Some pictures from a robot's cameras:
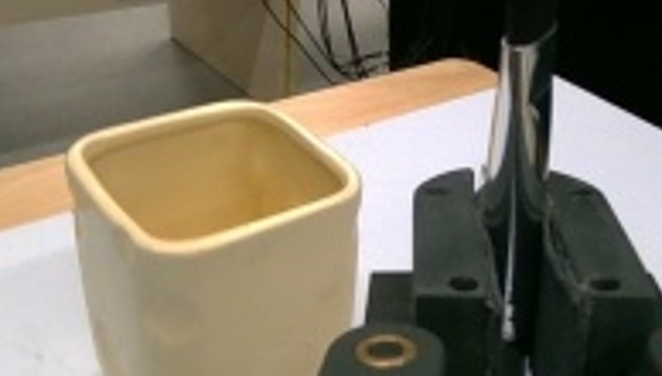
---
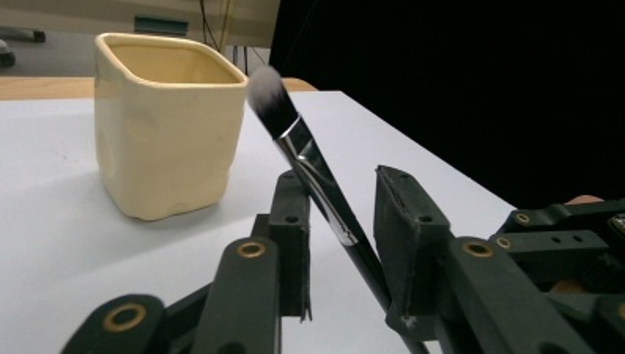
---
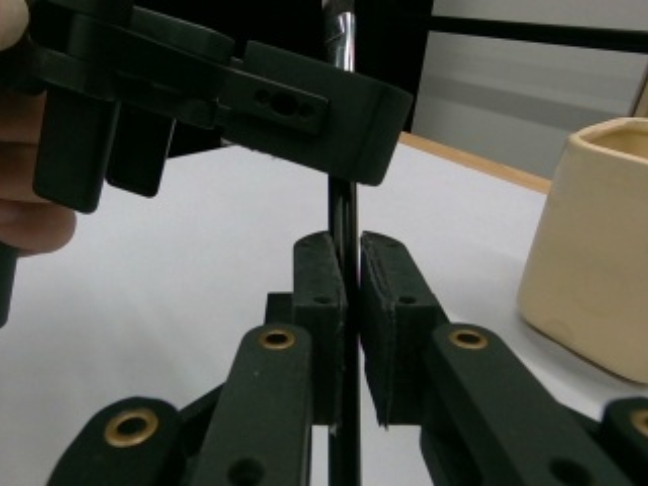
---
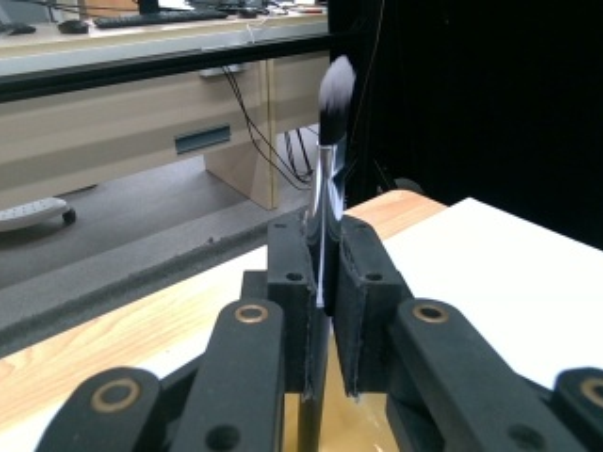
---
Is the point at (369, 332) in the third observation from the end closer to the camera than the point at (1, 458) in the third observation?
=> nope
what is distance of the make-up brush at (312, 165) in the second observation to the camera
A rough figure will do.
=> 3 inches
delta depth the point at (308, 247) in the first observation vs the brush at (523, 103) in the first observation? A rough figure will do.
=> 6 inches
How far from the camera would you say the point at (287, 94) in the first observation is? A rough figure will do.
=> 72 inches
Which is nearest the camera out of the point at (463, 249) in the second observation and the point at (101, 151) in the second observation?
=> the point at (463, 249) in the second observation
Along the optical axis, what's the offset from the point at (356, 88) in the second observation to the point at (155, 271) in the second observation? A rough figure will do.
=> -50 inches
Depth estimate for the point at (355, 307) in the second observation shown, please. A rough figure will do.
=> 10 inches
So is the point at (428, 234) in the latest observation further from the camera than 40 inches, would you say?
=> nope
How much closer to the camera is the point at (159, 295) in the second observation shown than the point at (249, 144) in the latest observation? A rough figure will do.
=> 58 inches
